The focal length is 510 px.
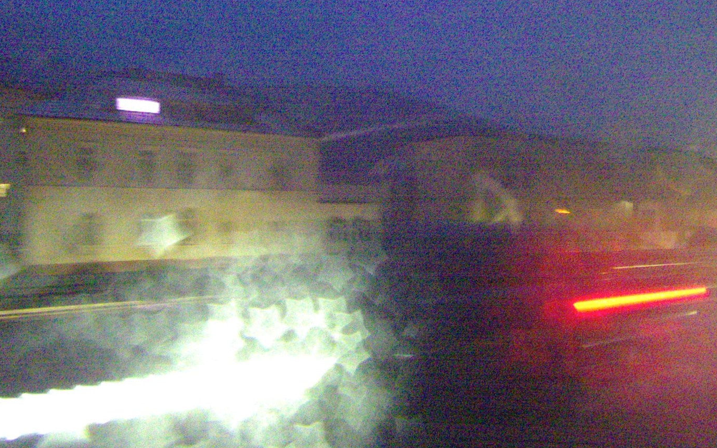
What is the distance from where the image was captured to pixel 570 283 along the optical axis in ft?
12.5

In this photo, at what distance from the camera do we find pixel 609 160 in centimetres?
6208

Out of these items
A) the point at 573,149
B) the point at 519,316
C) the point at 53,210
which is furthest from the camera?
the point at 573,149

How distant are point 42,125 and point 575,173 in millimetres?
52060

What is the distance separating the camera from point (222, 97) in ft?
130

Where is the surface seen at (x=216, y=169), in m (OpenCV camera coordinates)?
(-10.21, -3.78, 36.24)

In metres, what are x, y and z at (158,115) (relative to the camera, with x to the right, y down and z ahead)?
(-13.47, -7.00, 33.59)

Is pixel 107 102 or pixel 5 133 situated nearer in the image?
pixel 107 102

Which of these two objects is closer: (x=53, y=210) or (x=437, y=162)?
(x=53, y=210)

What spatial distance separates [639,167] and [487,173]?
25.2 metres

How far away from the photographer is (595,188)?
60960 millimetres

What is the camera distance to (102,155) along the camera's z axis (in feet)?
105

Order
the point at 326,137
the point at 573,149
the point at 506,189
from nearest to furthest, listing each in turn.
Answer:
the point at 326,137 → the point at 506,189 → the point at 573,149

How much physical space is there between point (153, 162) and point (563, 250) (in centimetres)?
3388

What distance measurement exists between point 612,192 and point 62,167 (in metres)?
57.8

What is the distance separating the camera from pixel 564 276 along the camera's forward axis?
12.6 feet

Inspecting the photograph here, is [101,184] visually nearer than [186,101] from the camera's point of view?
Yes

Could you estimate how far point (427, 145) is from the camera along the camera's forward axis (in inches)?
2170

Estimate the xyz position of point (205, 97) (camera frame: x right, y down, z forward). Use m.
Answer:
(-11.70, -9.28, 38.39)

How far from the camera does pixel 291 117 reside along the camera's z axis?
40.3 m

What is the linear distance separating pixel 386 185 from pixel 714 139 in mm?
33393

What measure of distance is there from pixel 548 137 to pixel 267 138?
34.1 meters

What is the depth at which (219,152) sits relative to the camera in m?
36.3
